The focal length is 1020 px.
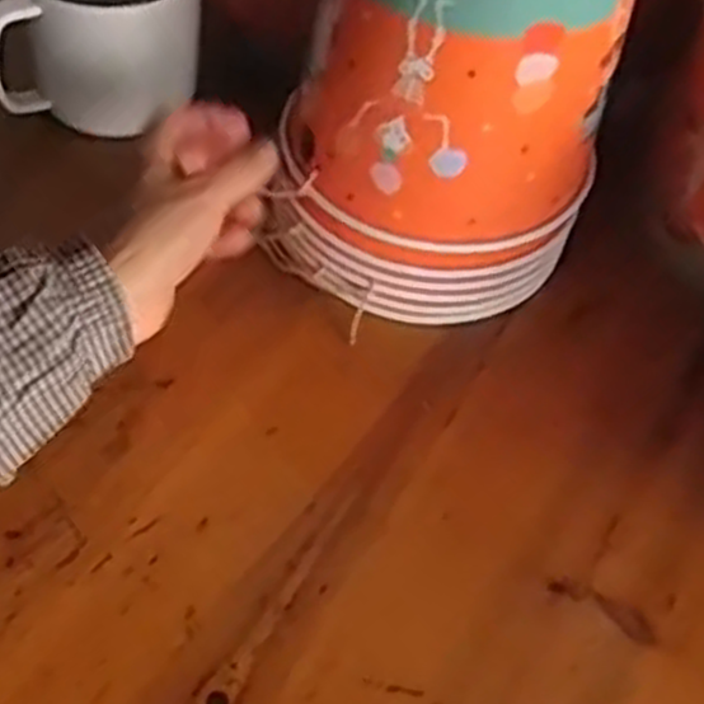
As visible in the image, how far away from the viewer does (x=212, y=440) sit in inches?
19.40

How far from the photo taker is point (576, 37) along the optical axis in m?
0.460

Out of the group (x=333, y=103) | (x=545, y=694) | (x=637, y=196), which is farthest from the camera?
(x=637, y=196)

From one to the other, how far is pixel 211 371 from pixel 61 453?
90 millimetres

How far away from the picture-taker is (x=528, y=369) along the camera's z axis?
1.818 ft

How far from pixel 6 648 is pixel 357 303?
25.3 cm

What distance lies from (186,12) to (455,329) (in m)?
0.229

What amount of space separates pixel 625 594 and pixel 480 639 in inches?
2.85

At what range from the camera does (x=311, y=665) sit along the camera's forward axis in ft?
1.387

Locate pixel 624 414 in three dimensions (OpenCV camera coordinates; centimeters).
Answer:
(13.7, 3.4, 54.7)

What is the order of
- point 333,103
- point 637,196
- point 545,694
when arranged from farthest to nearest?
point 637,196, point 333,103, point 545,694

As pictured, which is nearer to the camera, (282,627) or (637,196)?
(282,627)

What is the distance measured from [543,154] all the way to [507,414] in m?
0.126

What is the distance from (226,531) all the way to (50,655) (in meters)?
0.097

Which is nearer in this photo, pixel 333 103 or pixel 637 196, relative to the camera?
pixel 333 103

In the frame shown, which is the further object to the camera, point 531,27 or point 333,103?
point 333,103

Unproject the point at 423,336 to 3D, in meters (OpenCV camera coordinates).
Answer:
(0.036, -0.007, 0.553)

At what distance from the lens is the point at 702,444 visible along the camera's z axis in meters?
0.543

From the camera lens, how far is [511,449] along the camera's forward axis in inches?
20.22

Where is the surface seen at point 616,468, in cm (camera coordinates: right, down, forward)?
(12.7, 5.9, 52.0)

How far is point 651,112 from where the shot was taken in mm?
628

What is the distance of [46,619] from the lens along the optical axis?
418mm

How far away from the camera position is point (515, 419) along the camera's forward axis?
0.526 m
